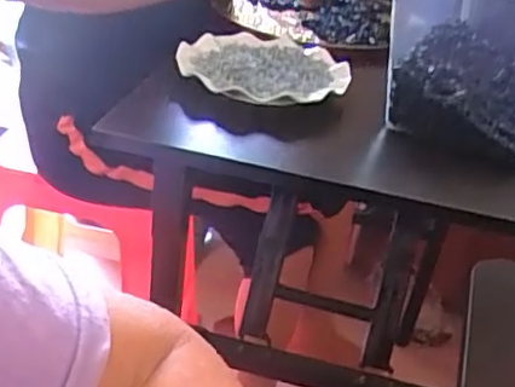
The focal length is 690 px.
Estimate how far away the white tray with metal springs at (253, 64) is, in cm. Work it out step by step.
Edge pixels: (175, 54), (349, 86)
Actual size: about 19.3 cm
Size in pixels = sqrt((349 - 175)^2 + (86 - 54)^2) = 177 px
Distance from the camera = focal length * actual size / size in pixels = 690 * 19.3 / 177 = 75.2 cm
